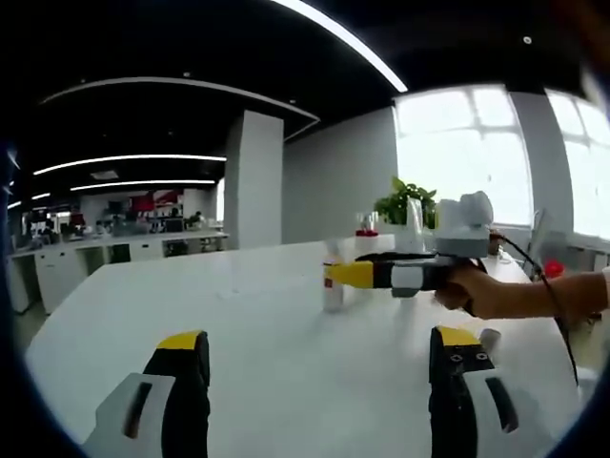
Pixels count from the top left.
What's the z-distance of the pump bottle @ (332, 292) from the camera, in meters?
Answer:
about 0.318 meters
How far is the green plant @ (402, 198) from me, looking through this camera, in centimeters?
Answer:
about 92.1 centimeters
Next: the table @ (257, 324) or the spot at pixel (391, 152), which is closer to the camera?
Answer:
the table @ (257, 324)
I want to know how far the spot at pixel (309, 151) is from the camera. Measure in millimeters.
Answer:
about 3409 millimeters
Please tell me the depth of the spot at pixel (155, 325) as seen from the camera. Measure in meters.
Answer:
about 0.220 meters
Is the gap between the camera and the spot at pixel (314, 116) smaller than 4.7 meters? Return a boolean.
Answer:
true
